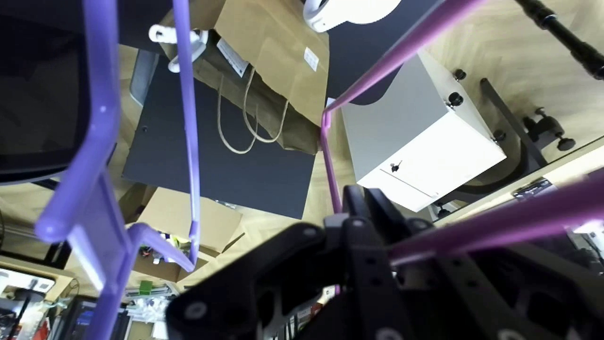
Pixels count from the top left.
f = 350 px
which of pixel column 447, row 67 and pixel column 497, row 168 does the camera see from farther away pixel column 497, row 168
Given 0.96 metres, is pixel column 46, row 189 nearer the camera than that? no
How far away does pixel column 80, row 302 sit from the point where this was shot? about 3.04 metres
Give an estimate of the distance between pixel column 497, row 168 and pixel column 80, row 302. about 3.48 metres
